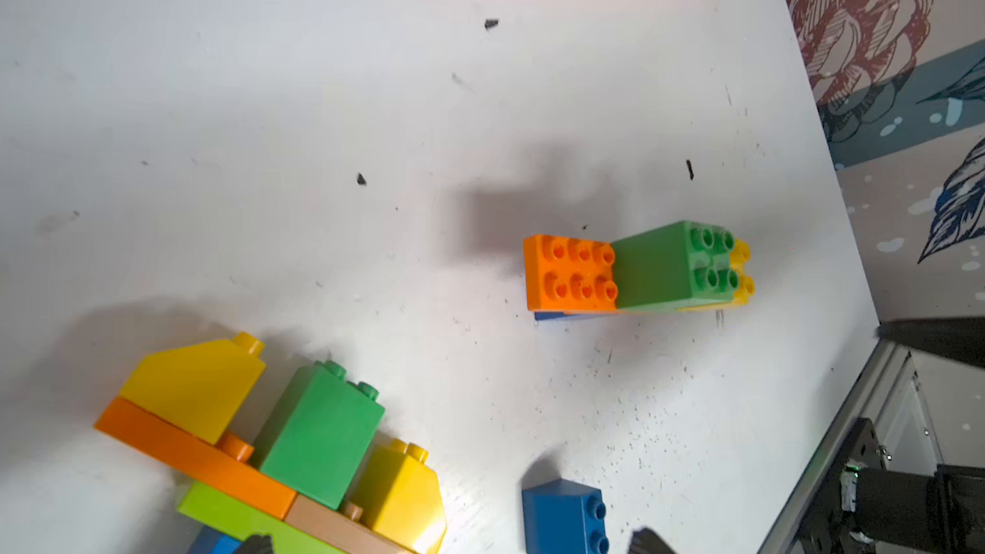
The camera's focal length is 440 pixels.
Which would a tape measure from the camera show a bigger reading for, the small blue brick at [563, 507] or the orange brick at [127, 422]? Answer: The small blue brick.
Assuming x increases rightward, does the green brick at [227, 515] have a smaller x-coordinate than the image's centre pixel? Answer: Yes.
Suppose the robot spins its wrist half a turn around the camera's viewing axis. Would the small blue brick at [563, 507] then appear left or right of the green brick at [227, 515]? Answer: Left.
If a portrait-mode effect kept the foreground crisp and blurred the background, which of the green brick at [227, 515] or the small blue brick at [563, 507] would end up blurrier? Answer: The small blue brick.
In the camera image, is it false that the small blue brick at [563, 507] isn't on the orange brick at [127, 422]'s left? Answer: No.
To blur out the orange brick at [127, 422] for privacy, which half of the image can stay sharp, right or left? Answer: Right.
